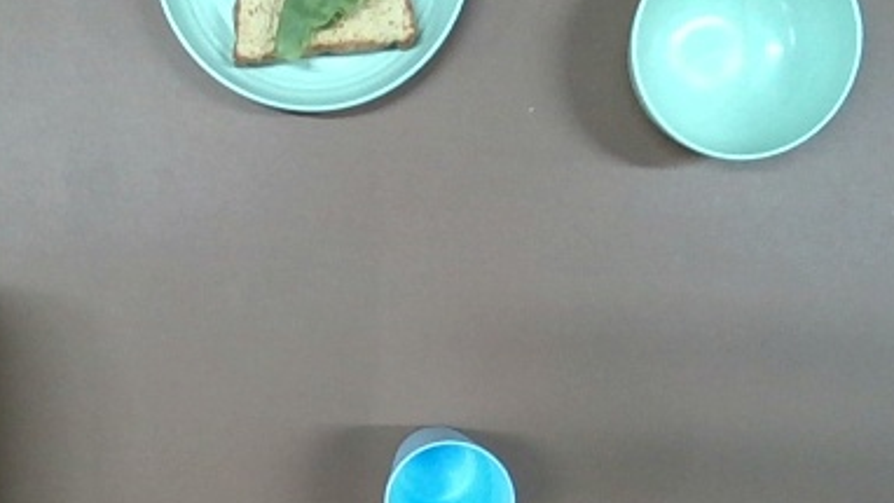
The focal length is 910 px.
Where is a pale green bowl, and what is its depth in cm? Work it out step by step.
Location: (745, 45)
Opposite edges: (638, 15), (856, 69)
Size in pixels = sqrt((856 - 638)^2 + (69 - 15)^2) = 225 px
Actual size ≈ 13.3 cm
Depth = focal length * actual size / size in pixels = 910 * 13.3 / 225 = 53.8 cm
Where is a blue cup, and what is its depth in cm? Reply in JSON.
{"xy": [448, 494], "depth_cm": 61.2}
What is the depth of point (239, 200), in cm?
60.5
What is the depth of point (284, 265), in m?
0.610
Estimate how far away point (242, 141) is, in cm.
60.0
